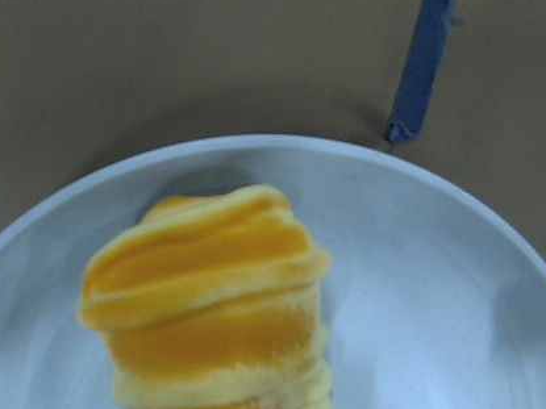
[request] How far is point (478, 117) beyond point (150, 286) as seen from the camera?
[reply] Approx. 4.4 cm
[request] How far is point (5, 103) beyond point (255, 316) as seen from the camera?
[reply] Approx. 3.1 cm
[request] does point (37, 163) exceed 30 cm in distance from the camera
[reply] Nope
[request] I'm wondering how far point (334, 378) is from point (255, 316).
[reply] Approx. 5.8 cm
